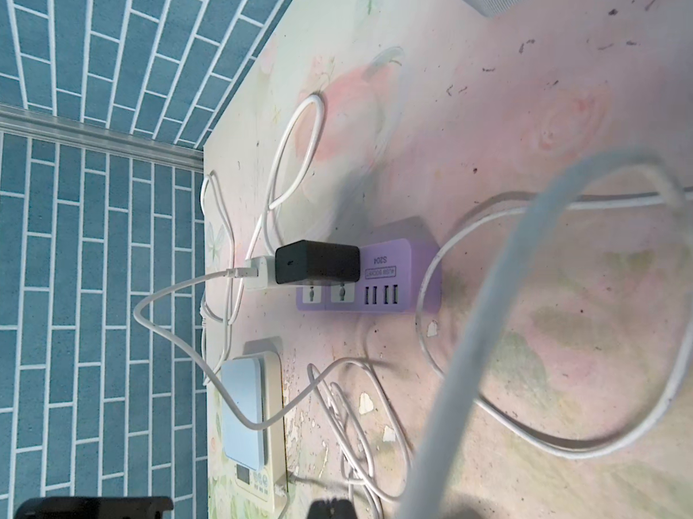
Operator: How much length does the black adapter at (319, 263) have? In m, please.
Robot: approx. 0.068m
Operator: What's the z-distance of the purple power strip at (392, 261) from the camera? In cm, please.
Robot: approx. 27.9cm
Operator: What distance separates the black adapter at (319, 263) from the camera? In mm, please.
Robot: approx. 288mm
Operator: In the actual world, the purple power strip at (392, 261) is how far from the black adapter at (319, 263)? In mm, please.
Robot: approx. 53mm
